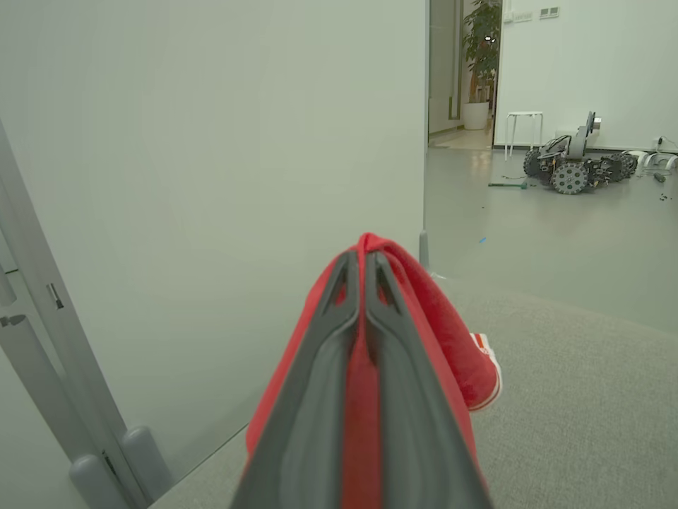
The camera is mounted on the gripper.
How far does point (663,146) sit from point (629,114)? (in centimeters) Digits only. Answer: 37.9
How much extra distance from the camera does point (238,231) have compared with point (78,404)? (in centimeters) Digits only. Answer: 12.8
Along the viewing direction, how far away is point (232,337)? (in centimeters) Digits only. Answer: 63.9
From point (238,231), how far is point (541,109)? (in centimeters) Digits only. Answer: 350.0
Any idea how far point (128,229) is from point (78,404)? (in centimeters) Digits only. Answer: 24.8
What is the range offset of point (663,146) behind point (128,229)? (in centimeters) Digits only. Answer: 220.4
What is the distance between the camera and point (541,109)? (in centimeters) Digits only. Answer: 310.2
